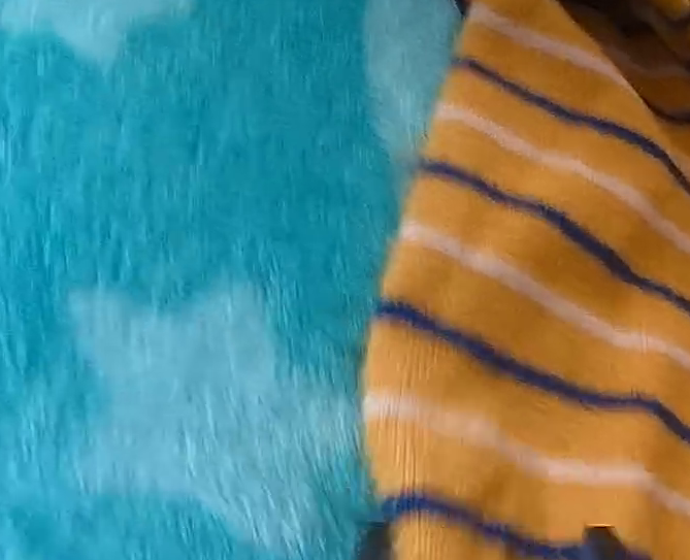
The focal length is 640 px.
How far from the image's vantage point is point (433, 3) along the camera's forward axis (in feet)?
0.620

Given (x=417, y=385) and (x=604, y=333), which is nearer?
(x=417, y=385)

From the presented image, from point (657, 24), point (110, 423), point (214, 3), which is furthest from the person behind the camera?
point (657, 24)

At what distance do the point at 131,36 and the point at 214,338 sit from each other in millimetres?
83

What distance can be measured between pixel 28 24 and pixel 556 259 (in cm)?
15.1

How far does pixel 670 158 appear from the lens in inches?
7.05

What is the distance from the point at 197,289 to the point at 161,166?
0.100 feet

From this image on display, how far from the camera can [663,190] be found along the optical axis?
0.169 m

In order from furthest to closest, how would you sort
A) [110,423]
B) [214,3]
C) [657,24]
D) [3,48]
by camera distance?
[657,24] → [214,3] → [3,48] → [110,423]

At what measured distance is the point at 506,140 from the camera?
163 millimetres

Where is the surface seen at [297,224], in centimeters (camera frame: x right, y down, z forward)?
(-1.1, -1.3, 14.2)

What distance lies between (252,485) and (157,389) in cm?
2.6

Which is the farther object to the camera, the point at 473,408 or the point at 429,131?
the point at 429,131

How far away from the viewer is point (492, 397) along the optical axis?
135 millimetres

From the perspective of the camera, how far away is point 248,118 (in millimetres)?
150

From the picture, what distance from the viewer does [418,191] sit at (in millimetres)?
152

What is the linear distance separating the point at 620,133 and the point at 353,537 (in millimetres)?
134

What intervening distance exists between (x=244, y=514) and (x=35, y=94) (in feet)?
0.349

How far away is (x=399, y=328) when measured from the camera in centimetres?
13.5

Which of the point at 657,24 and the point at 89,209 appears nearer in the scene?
the point at 89,209

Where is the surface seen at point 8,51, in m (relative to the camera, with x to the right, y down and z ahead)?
(-0.087, -0.059, 0.137)

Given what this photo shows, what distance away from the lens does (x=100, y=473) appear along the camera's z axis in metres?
0.109

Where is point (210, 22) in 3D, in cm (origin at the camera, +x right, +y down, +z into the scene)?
(-3.8, -6.9, 15.8)
